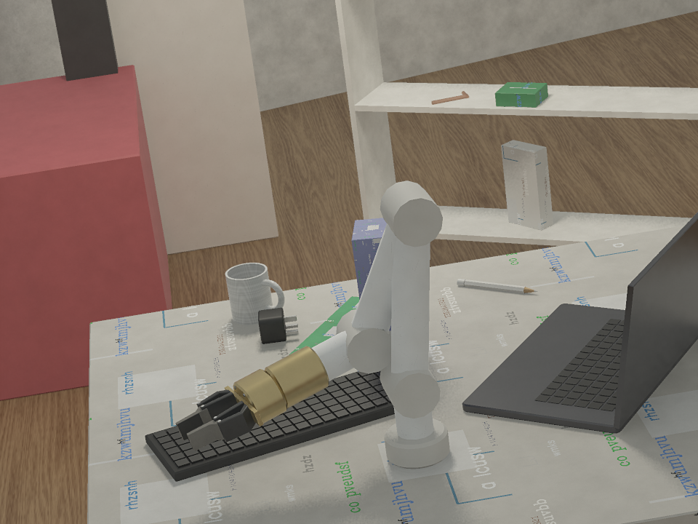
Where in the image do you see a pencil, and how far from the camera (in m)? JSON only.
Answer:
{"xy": [494, 286], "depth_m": 2.910}

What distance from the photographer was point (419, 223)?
2.31 metres

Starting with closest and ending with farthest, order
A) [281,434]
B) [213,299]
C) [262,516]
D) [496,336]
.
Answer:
[262,516], [281,434], [496,336], [213,299]

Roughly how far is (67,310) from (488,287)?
151.0 cm

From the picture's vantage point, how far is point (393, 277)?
2.36 m

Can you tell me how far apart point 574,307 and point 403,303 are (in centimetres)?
50.7

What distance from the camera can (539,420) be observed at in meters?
2.50

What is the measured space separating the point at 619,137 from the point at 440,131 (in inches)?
21.50

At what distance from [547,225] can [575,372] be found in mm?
1416

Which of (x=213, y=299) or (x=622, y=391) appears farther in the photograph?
(x=213, y=299)

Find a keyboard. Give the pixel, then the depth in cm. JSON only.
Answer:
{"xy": [281, 431], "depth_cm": 253.0}

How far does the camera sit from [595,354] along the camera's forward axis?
2635 mm

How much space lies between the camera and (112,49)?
182.67 inches

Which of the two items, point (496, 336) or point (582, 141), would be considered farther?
point (582, 141)

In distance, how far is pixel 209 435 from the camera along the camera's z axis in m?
2.36

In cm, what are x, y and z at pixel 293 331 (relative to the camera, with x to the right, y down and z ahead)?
(-8.3, 10.4, 283.4)

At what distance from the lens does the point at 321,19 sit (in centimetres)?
593.2

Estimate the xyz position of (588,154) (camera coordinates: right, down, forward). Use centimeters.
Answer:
(65.9, -29.5, 522.9)

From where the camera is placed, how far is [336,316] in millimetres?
2797
